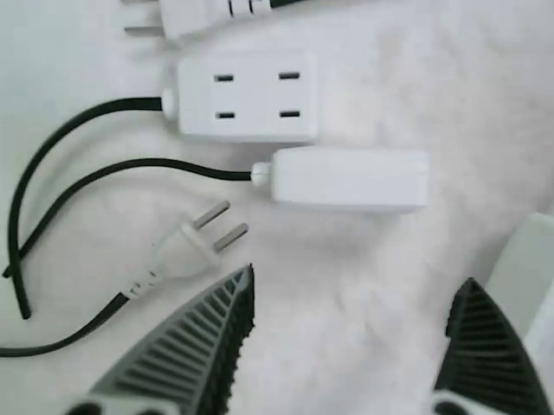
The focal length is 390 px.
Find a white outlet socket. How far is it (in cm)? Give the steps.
Pixel: (247, 107)
Opposite edges: (177, 95), (316, 95)
Size in pixels = 316 - 177 = 139 px
True size ≈ 4.4 cm
Depth = focal length × true size / size in pixels = 390 × 4.4 / 139 = 12.3 cm
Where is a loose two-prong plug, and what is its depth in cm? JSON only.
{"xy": [186, 251], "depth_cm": 13.6}
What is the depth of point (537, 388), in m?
0.08
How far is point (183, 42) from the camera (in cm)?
13.2
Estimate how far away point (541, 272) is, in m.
0.13
